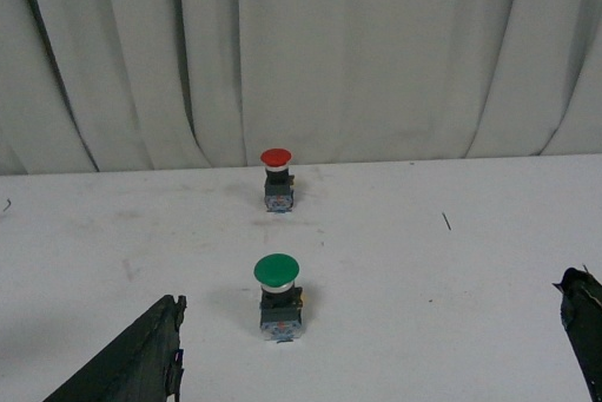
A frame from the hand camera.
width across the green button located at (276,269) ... 0.037 metres
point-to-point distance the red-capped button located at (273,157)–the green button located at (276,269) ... 0.213 metres
